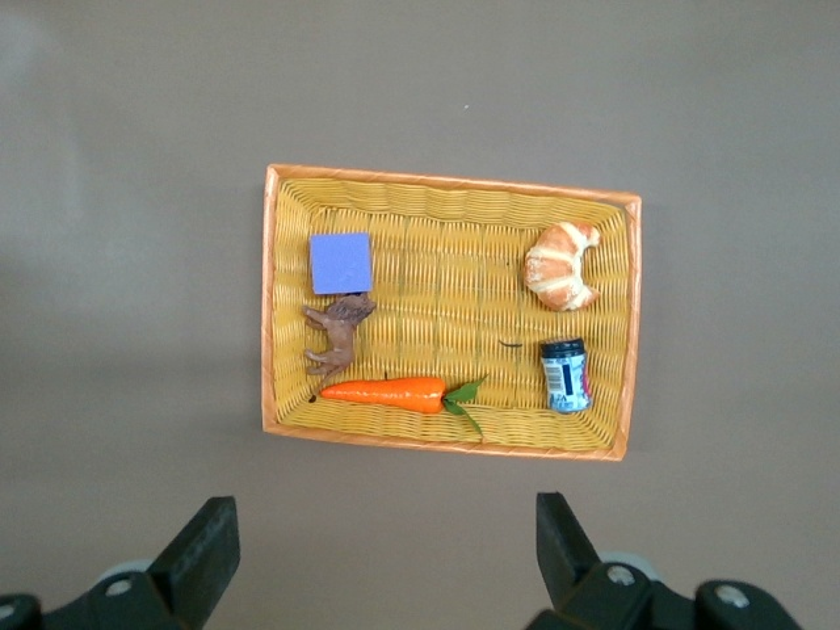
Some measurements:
Q: Which direction, right or left from the camera's perspective, does the croissant located at x=555, y=259 travel if someone pushes it directly away from the purple cube located at x=339, y=256?
A: Right.
Q: Passing an item from the spot of the purple cube located at x=339, y=256 to the spot of the croissant located at x=555, y=259, which image direction does it move: right or left?
A: Right.
